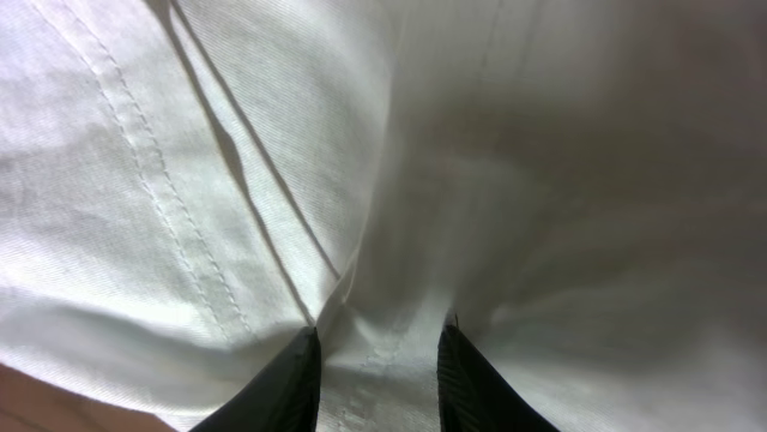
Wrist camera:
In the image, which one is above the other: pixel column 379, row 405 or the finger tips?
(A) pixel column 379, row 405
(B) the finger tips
B
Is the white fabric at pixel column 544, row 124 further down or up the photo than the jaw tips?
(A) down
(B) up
B
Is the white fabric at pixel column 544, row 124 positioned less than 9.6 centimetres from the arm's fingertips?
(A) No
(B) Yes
B
